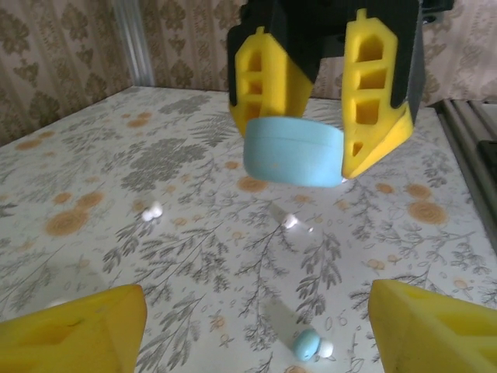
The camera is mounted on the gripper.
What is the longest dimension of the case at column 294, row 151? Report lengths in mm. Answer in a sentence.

The true length of the case at column 294, row 151, not its pixel size, is 41 mm.

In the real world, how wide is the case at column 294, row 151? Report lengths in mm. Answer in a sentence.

The case at column 294, row 151 has a width of 25 mm.

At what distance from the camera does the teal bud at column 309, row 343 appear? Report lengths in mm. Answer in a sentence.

From where the picture was taken, the teal bud at column 309, row 343 is about 203 mm away.

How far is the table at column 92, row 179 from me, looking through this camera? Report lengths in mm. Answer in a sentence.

The camera is separated from the table at column 92, row 179 by 411 mm.

